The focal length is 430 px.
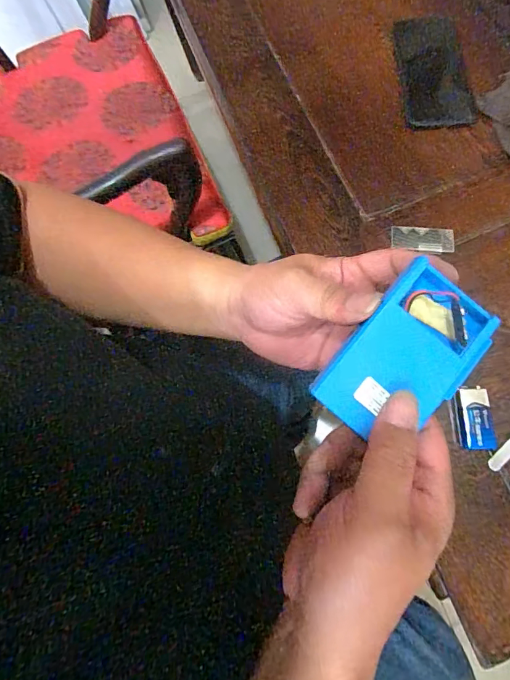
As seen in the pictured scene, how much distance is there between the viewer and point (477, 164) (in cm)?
39.0

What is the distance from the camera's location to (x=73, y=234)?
34.8 cm

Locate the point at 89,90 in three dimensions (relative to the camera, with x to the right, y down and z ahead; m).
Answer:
(-0.328, -0.513, 0.844)

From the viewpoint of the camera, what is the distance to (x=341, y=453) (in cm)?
25.3

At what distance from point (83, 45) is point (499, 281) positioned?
3.053 feet

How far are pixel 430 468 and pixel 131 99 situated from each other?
0.871 m

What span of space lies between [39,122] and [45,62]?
0.145m

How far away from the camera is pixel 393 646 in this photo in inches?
19.67

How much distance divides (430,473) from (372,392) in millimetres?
55

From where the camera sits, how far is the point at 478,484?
337 mm

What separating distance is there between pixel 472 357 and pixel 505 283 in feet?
0.593

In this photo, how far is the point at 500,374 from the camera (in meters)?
0.350

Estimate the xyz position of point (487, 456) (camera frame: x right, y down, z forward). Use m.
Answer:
(0.190, 0.090, 0.339)

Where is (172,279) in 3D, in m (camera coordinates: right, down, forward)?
(-0.059, -0.050, 0.332)

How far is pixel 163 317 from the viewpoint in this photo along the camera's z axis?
351 mm

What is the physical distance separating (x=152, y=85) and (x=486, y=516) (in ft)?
2.948

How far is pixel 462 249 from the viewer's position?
377mm

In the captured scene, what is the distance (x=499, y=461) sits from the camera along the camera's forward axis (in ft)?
1.093
